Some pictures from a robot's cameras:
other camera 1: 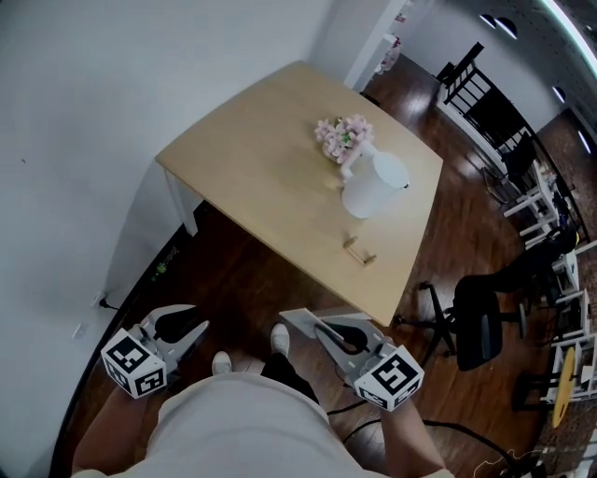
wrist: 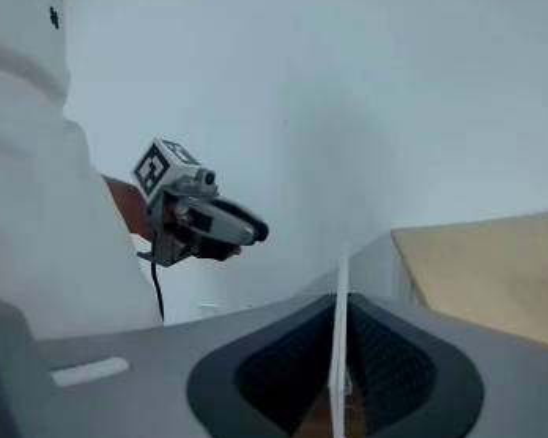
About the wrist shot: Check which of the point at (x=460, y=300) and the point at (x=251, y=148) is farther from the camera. the point at (x=251, y=148)
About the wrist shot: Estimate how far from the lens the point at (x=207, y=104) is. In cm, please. around 75.4 cm
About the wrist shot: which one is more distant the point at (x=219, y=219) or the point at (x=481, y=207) the point at (x=481, y=207)
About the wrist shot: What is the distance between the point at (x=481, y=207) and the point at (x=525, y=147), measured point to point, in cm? around 27.4 cm
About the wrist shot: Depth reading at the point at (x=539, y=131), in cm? around 45.0 cm
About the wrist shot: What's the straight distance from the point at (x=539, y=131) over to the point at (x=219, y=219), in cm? around 100.7 cm
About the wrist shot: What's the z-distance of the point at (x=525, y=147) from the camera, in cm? around 48.9 cm
